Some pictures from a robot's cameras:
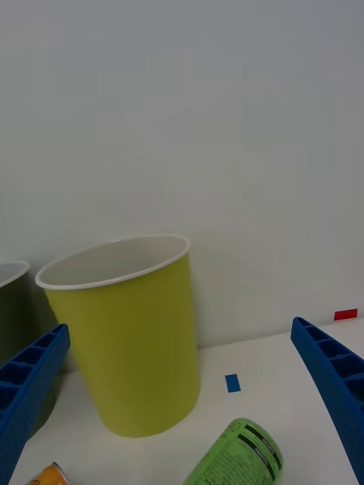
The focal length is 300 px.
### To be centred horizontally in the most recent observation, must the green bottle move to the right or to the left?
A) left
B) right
A

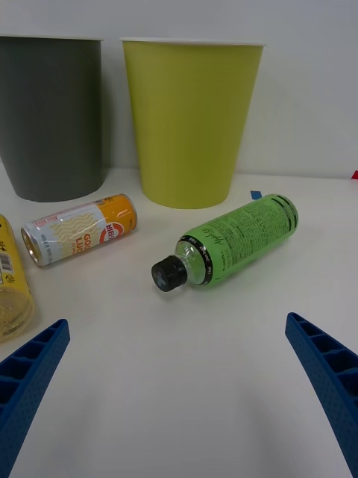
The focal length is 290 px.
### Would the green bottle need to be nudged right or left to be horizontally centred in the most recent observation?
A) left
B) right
A

